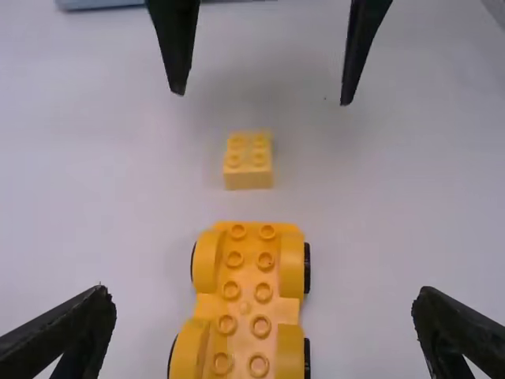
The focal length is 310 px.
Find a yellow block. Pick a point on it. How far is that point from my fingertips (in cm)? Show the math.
Where the fingertips would meet: at (260, 304), depth ≈ 9.5 cm
Yellow block: at (248, 162), depth ≈ 20.2 cm
Ahead = object depth − fingertip depth = 20.2 − 9.5 = 10.7 cm
Right of the fingertips ≈ -0.7 cm
Down from the fingertips ≈ -5.4 cm
Distance = √(ahead² + right² + down²) = √(10.7² + (-0.7)² + (-5.4)²) = 12.0 cm
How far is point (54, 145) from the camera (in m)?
0.256
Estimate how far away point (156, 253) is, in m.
0.190
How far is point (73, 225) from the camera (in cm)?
20.8
